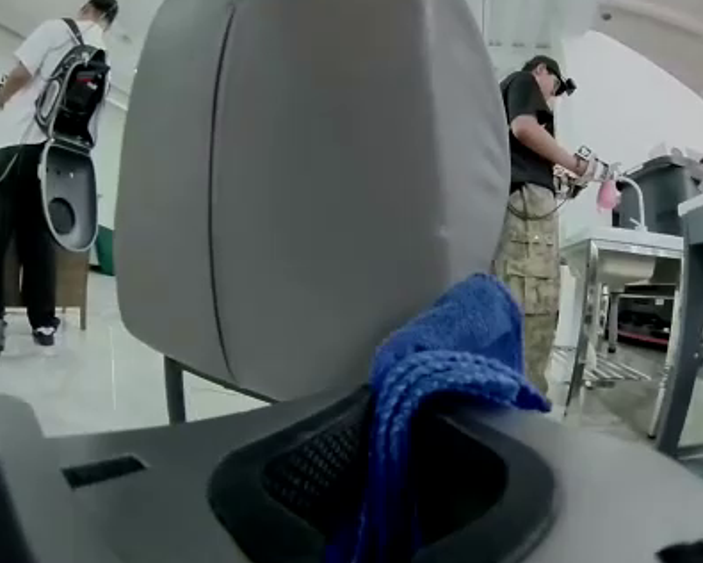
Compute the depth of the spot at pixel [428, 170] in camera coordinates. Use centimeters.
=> 14.7 centimeters
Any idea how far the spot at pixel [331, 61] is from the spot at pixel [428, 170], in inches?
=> 3.9 inches
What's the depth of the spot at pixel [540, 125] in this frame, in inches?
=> 30.7 inches
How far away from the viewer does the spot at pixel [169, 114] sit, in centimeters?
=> 20.6 centimeters
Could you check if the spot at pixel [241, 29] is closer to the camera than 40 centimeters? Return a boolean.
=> true
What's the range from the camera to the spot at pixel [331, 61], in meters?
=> 0.147 meters
